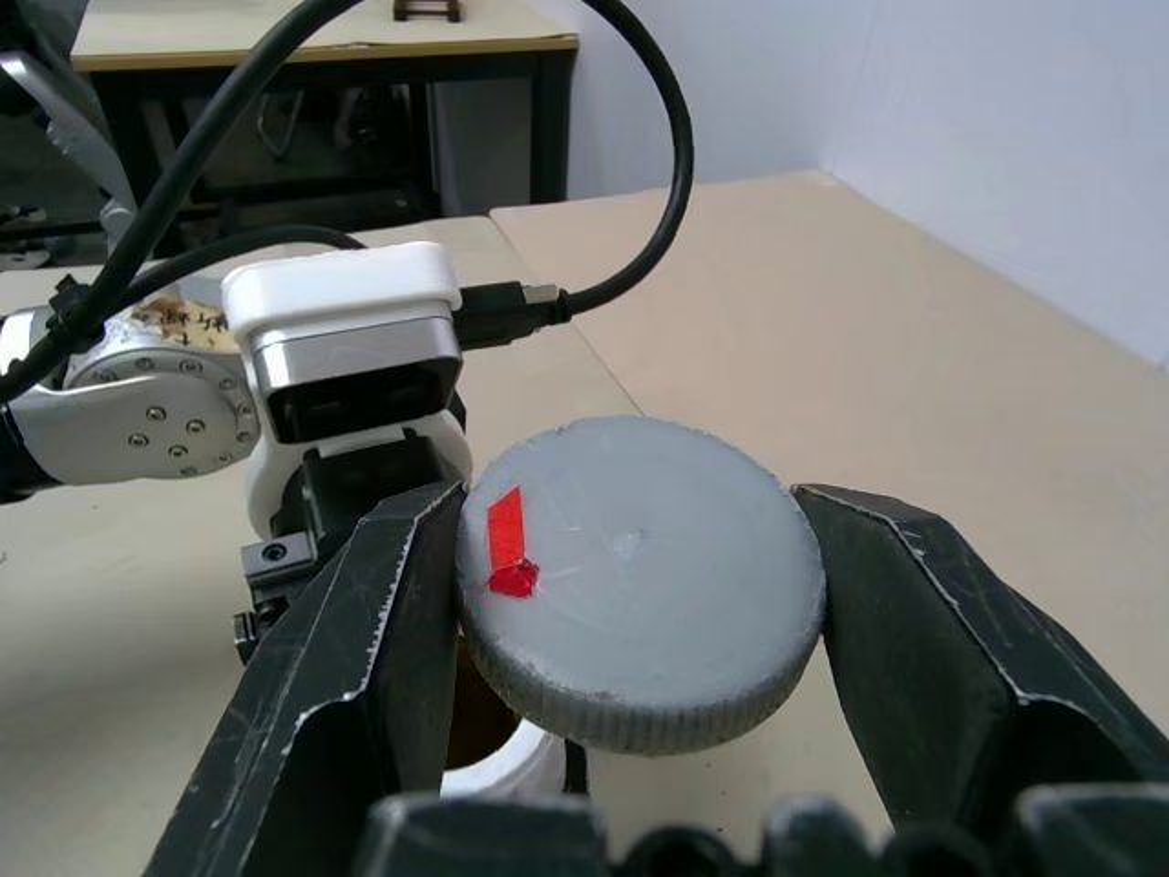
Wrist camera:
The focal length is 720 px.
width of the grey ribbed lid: 44 millimeters
